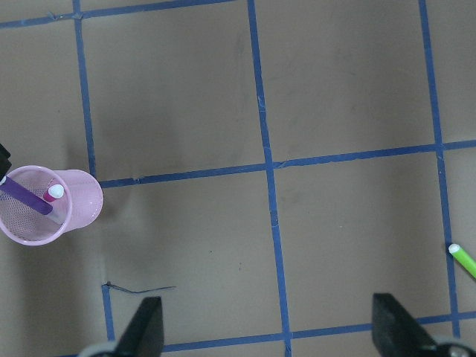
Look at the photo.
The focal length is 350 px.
How far do the arm's fingertips sit from the pink pen?
A) 183 mm
B) 299 mm
B
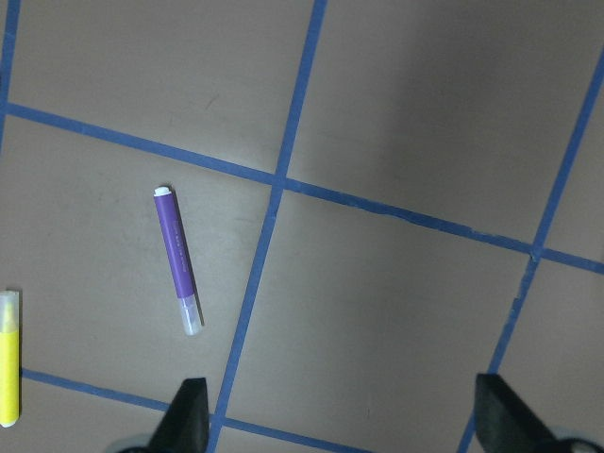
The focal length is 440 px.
How far do the arm's fingertips sit from the purple pen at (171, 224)?
A) 863 mm
B) 259 mm
C) 473 mm
B
